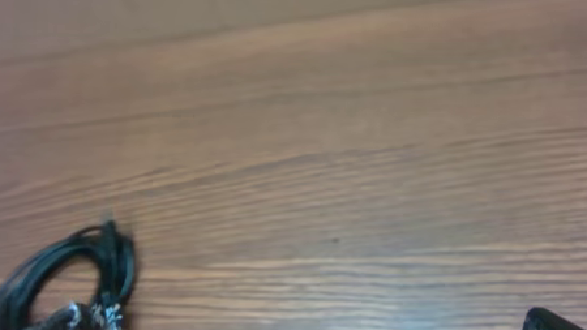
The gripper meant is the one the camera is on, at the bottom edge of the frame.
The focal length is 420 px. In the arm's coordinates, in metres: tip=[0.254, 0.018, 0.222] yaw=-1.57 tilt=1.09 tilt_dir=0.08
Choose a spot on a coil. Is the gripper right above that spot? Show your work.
Coil: pixel (111, 266)
Spot straight below the gripper: below the image
Offset right in the image ~ -0.214 m
Offset up in the image ~ 0.129 m
Image right, in the arm's axes = (cos(yaw), sin(yaw)) = (cos(-1.57), sin(-1.57)) = (0.001, -1.000)
Image up, in the arm's axes = (-sin(yaw), cos(yaw)) = (1.000, 0.001)
Move = offset right * image right + offset up * image up = -0.214 * (0.001, -1.000) + 0.129 * (1.000, 0.001) = (0.129, 0.214) m
Target = tip + move = (0.254, 0.018) + (0.129, 0.214) = (0.383, 0.232) m
Distance to move = sqrt(0.129**2 + 0.214**2) = 0.250 m
Lined up (within 0.02 m)? 0.250 >= 0.02, so no
